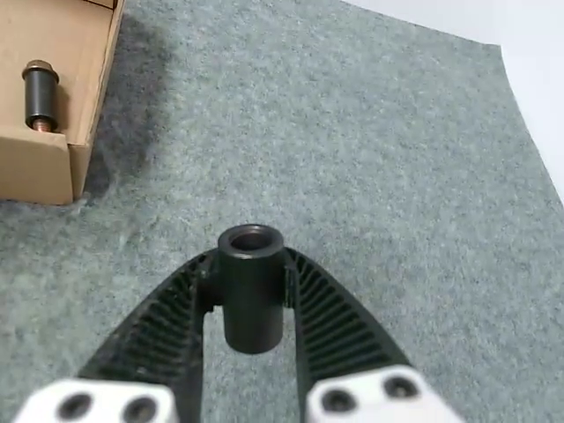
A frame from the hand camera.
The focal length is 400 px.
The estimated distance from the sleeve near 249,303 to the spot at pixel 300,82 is 28.1 centimetres.
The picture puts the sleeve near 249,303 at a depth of 12.3 centimetres.
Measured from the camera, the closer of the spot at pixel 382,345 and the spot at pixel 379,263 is the spot at pixel 382,345.
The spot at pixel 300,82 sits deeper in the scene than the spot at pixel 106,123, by 8.5 centimetres.
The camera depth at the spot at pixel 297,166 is 32.0 centimetres.
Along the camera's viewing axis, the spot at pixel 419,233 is 33.3 centimetres out.
